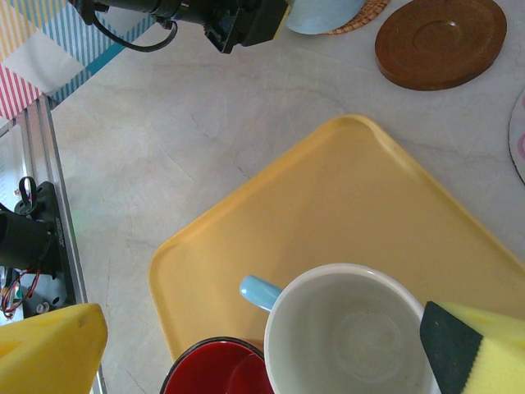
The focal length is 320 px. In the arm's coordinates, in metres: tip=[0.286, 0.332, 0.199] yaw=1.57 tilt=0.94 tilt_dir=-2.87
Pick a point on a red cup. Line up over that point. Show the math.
Red cup: pixel (221, 364)
Spot straight below the gripper: (343, 335)
Offset right in the image ≈ -0.087 m
Offset up in the image ≈ -0.020 m
Image right, in the arm's axes = (cos(yaw), sin(yaw)) = (cos(1.57), sin(1.57)) = (0.001, 1.000)
Image up, in the arm's axes = (-sin(yaw), cos(yaw)) = (-1.000, 0.001)
Move = offset right × image right + offset up × image up = -0.087 × (0.001, 1.000) + (-0.020) × (-1.000, 0.001) = (0.020, -0.087) m
New position = tip + move = (0.286, 0.332) + (0.020, -0.087) = (0.306, 0.245) m
Distance to move = √(0.020² + (-0.087)²) = 0.089 m
Lined up already (within 0.02 m)? 0.089 ≥ 0.02, so no
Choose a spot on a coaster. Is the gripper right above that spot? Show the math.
Coaster: pixel (371, 12)
Spot straight below the gripper: (343, 335)
Offset right in the image ≈ 0.067 m
Offset up in the image ≈ 0.324 m
Image right, in the arm's axes = (cos(yaw), sin(yaw)) = (cos(1.57), sin(1.57)) = (0.001, 1.000)
Image up, in the arm's axes = (-sin(yaw), cos(yaw)) = (-1.000, 0.001)
Move = offset right × image right + offset up × image up = 0.067 × (0.001, 1.000) + 0.324 × (-1.000, 0.001) = (-0.324, 0.067) m
New position = tip + move = (0.286, 0.332) + (-0.324, 0.067) = (-0.038, 0.399) m
Distance to move = √((-0.324)² + 0.067²) = 0.331 m
Lined up (within 0.02 m)? 0.331 ≥ 0.02, so no
